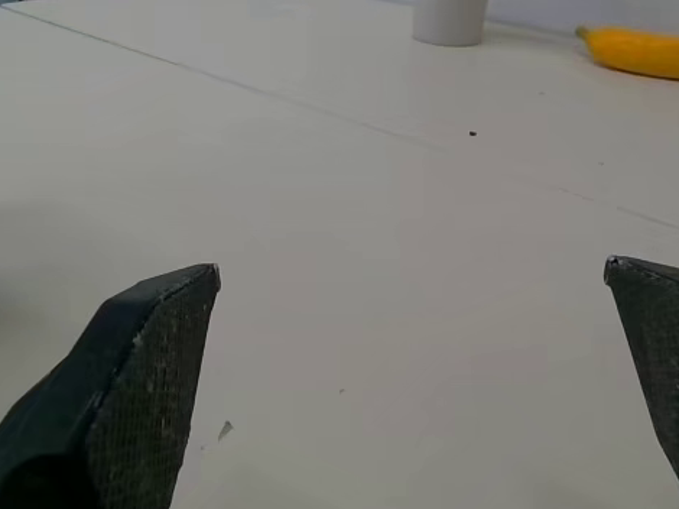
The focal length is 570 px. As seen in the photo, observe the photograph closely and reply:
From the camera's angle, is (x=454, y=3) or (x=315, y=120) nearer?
(x=315, y=120)

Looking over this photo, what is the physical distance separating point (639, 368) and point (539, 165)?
254 mm

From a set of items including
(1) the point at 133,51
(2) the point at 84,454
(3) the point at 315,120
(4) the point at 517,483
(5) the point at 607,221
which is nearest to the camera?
(2) the point at 84,454

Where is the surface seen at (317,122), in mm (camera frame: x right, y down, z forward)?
(-14, -87, 373)

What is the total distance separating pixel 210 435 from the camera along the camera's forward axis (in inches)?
6.00

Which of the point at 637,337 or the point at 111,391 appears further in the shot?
the point at 637,337

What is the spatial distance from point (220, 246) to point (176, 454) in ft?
0.542

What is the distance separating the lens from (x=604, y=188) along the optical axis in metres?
0.303

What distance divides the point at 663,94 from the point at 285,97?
32.1cm

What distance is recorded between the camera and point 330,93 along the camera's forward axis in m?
0.427

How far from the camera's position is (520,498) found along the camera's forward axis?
13.7 centimetres

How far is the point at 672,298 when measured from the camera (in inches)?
3.17

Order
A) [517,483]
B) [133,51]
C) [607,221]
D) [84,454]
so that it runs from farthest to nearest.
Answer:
[133,51] > [607,221] > [517,483] > [84,454]

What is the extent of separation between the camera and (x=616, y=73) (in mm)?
515

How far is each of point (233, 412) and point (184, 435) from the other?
0.078 m

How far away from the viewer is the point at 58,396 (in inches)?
2.45

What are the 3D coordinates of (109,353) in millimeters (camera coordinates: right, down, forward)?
(-27, 12, 68)

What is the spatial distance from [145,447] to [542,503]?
0.328ft

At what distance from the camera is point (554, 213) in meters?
0.278

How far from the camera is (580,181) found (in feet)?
1.019

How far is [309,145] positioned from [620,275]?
0.260 metres

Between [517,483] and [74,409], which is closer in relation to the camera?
[74,409]

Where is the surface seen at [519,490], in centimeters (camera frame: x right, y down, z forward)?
(4.4, 5.7, 13.8)
